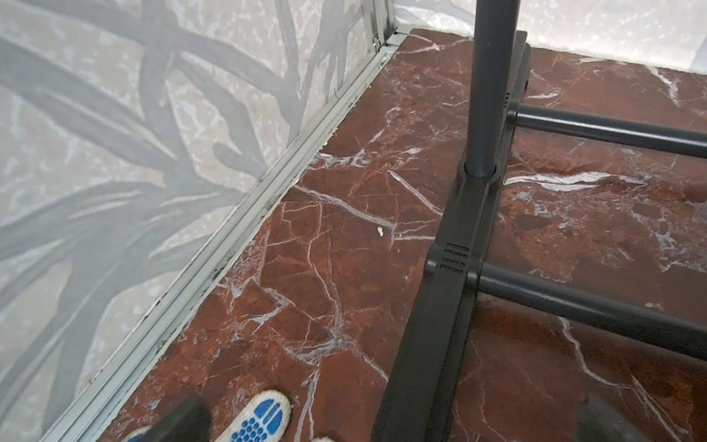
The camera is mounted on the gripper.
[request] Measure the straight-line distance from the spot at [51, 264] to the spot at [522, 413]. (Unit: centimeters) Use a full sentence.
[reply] The spot at [51, 264] and the spot at [522, 413] are 32.3 cm apart.
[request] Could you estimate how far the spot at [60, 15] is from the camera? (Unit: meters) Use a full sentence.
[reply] Measured from the camera, the spot at [60, 15] is 0.238 m away.
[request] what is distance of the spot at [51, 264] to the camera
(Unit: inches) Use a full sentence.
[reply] Seen from the camera, the spot at [51, 264] lies at a depth of 10.9 in.
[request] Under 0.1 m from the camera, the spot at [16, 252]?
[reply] No
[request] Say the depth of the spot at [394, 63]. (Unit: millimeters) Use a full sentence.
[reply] The spot at [394, 63] has a depth from the camera of 419 mm.
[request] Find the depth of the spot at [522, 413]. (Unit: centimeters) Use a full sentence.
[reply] The distance from the camera to the spot at [522, 413] is 20.2 cm.
